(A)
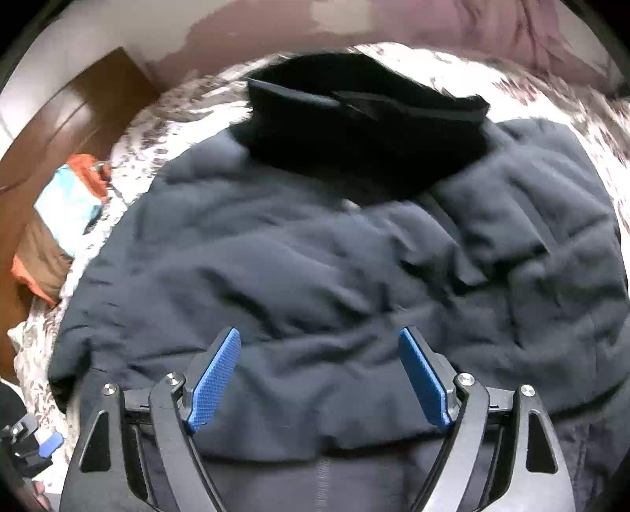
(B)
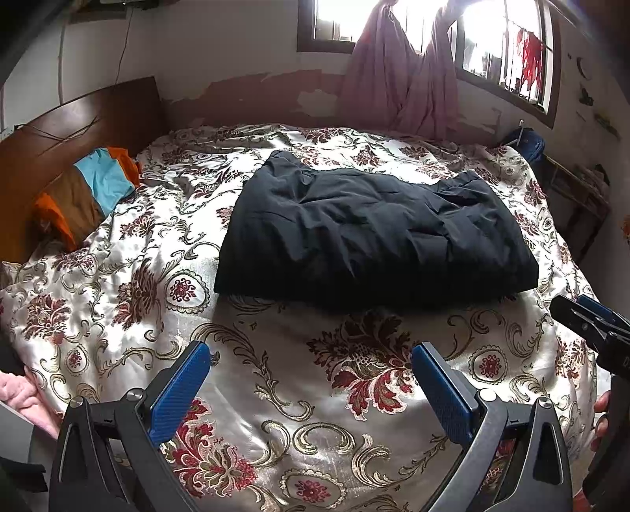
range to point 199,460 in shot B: 18.6 centimetres.
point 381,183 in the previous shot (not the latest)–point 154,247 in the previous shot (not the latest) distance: 20.3 centimetres.
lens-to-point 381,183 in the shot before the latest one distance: 18.9 centimetres.
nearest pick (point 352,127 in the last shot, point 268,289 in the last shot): Point 268,289 in the last shot.
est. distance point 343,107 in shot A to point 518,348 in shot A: 21.0 centimetres.
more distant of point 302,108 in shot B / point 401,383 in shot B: Point 302,108 in shot B.
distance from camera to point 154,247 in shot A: 17.6 centimetres.
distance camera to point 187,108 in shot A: 57.6 centimetres.
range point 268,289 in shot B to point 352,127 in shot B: 118.3 centimetres.
